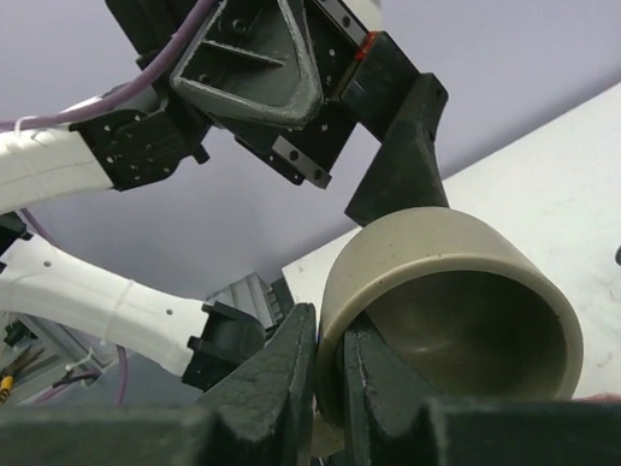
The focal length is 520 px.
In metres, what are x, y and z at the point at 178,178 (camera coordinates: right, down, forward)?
(-0.187, -0.077, 0.761)

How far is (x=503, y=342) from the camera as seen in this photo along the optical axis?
15.1cm

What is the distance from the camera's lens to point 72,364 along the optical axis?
814 millimetres

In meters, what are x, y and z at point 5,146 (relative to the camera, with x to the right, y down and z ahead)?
(-0.226, -0.064, 0.401)

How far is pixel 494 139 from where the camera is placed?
2.806ft

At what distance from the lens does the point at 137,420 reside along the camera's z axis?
0.109 ft

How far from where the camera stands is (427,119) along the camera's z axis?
0.304 m

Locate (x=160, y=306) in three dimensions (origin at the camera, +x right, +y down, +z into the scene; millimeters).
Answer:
(-146, 72, 518)

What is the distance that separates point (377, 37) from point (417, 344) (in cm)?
19.8

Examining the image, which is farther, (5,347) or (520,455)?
(5,347)

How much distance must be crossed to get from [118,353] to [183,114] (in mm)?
581

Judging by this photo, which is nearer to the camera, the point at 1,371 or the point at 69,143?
the point at 69,143

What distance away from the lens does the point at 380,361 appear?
3.94 inches

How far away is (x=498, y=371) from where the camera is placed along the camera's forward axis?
0.149 metres

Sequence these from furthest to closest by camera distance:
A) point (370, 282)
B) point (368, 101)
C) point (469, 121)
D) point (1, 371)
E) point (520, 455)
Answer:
point (1, 371) → point (469, 121) → point (368, 101) → point (370, 282) → point (520, 455)

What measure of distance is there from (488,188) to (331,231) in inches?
10.03

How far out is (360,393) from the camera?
0.086 metres

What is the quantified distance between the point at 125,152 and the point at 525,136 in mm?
677

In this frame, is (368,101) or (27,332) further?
(27,332)

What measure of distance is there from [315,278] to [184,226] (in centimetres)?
21.2

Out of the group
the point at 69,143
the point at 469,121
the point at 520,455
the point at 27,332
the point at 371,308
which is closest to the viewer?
the point at 520,455

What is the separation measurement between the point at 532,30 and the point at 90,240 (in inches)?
28.69

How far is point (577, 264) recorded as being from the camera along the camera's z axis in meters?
0.585
